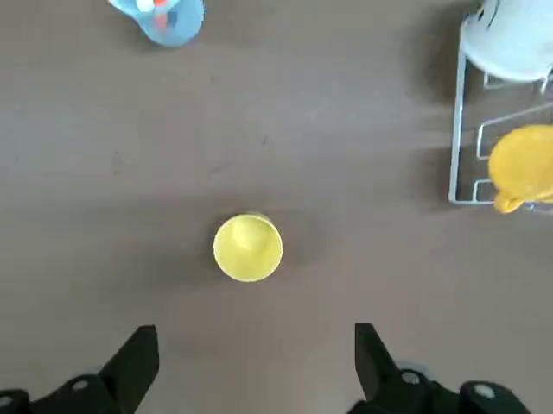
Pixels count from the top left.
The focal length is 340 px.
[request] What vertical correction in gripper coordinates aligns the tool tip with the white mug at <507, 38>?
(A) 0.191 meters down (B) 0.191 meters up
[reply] B
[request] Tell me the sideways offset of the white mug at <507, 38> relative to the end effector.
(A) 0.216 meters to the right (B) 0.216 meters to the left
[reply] A
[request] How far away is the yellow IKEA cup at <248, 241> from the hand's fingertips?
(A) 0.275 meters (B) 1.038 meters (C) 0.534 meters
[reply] A
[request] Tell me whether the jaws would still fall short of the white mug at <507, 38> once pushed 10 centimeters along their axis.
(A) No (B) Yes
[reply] B
